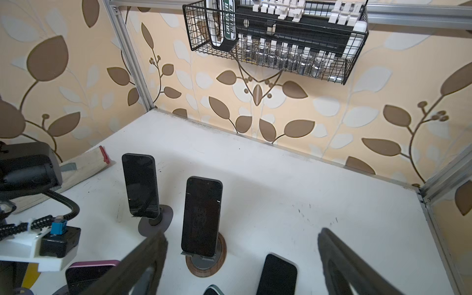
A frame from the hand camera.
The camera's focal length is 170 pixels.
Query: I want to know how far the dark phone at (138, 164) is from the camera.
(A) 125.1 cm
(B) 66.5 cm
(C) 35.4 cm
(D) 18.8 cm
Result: C
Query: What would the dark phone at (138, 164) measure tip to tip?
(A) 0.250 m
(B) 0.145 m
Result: B
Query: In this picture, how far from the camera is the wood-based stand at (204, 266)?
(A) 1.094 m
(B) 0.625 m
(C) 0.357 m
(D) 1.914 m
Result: C
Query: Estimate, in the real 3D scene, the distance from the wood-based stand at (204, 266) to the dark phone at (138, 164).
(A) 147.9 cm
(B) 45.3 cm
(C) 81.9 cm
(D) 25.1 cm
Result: D
